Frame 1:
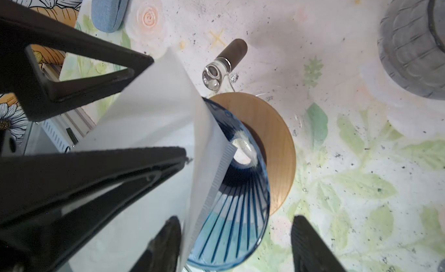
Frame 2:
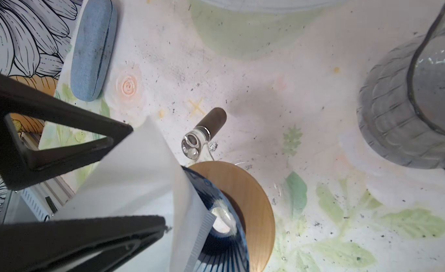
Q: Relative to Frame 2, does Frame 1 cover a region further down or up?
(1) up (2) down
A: 2
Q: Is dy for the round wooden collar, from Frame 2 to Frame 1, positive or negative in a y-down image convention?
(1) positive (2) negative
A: 2
